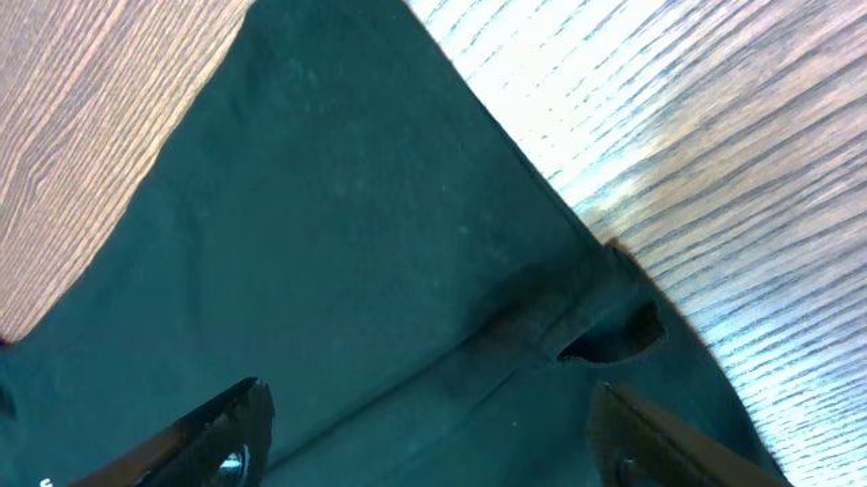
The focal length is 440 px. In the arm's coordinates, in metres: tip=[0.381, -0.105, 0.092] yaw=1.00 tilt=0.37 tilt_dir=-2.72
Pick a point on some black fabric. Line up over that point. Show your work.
Black fabric: pixel (344, 221)
Where the gripper would land: (504, 273)
Offset right in the picture: about -0.076 m
Offset up in the picture: about 0.018 m
Picture right, in the arm's axes = (cos(yaw), sin(yaw)) = (cos(1.00), sin(1.00)) = (0.540, 0.841)
Picture up, in the arm's axes = (-sin(yaw), cos(yaw)) = (-0.841, 0.540)
Move = offset right * picture right + offset up * picture up = -0.076 * (0.540, 0.841) + 0.018 * (-0.841, 0.540) = (-0.056, -0.054) m
Target = tip + move = (0.381, -0.105) + (-0.056, -0.054) = (0.325, -0.159) m
Distance to move = sqrt((-0.056)^2 + (-0.054)^2) = 0.078 m
Lined up before moving (within 0.02 m)? 0.078 >= 0.02, so no
